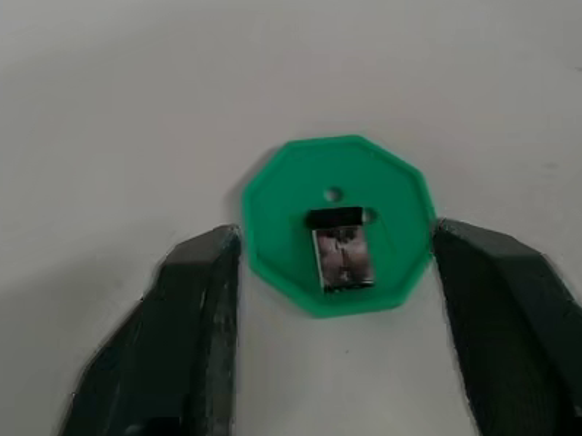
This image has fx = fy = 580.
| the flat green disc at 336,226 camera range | 0.131 m. |
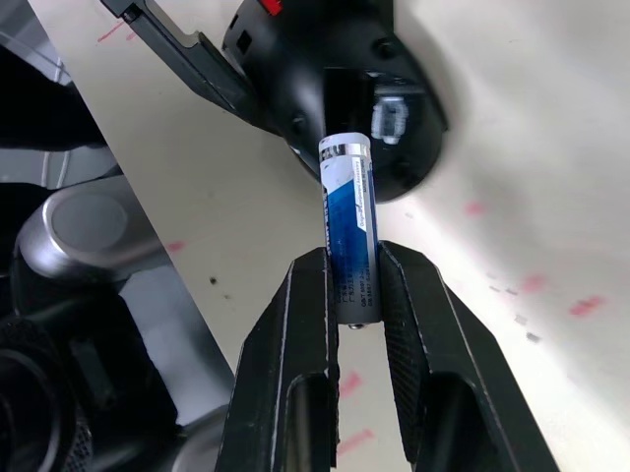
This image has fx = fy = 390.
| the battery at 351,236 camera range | 0.091 m. |
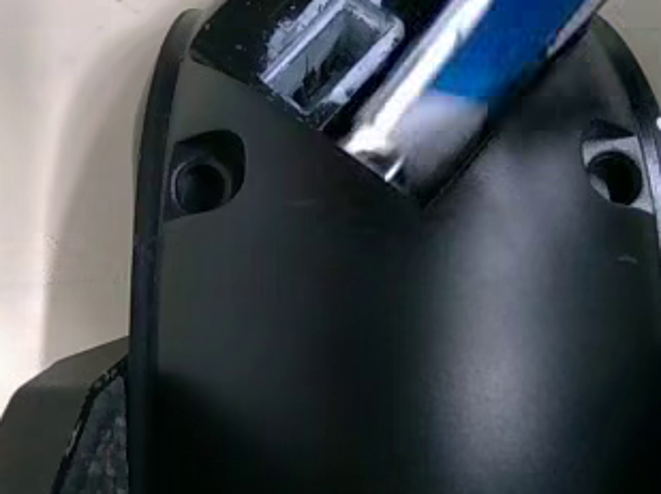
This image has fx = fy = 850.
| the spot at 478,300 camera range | 0.080 m. |
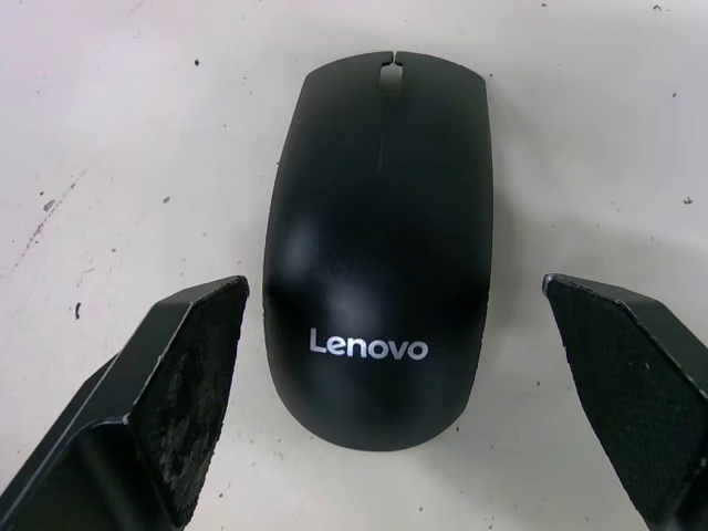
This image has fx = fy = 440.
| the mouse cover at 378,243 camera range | 0.097 m. |
